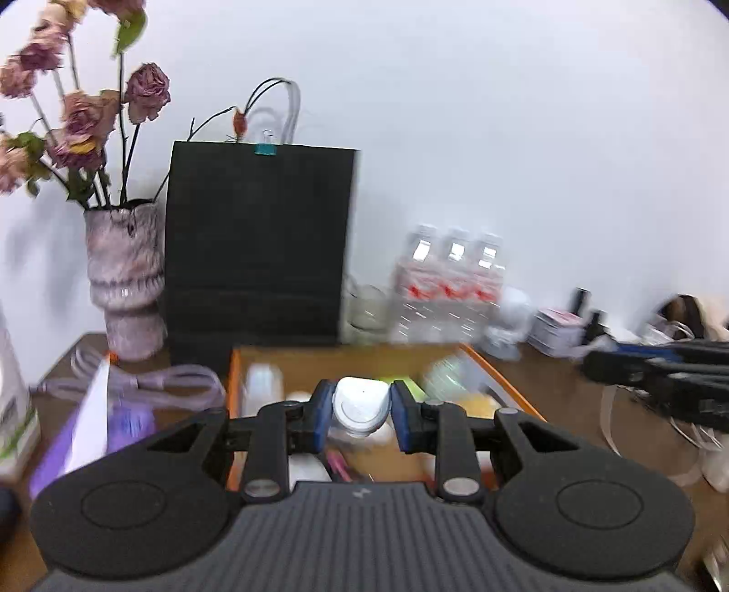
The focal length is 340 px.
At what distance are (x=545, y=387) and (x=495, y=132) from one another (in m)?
0.46

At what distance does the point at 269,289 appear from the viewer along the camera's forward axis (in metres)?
0.44

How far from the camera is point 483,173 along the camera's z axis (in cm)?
54.4

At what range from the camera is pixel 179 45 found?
365 mm

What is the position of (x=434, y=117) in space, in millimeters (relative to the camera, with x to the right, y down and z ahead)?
(118, -310, 493)

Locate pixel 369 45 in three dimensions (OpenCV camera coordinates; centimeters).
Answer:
(0.9, -41.5, 42.7)

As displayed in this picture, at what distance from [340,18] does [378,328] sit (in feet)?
1.73

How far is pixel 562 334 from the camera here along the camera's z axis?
623 millimetres

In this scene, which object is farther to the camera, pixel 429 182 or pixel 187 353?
pixel 429 182

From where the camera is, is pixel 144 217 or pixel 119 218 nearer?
pixel 119 218

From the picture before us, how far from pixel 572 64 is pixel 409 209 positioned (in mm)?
503

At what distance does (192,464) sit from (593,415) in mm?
586

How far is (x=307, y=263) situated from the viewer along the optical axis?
1.442 feet

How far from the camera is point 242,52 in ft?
1.30

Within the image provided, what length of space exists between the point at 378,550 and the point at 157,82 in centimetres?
43.4

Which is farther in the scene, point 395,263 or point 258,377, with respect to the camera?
point 395,263

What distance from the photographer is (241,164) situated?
0.39m

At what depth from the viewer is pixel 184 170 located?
365 mm

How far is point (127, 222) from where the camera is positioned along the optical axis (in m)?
0.37

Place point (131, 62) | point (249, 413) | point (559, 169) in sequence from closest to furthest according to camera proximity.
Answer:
point (249, 413) → point (131, 62) → point (559, 169)

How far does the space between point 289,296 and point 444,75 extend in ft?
1.45

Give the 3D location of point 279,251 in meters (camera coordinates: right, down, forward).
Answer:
(-0.108, -0.070, 0.428)

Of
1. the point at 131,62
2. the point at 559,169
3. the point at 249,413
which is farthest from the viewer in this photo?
the point at 559,169
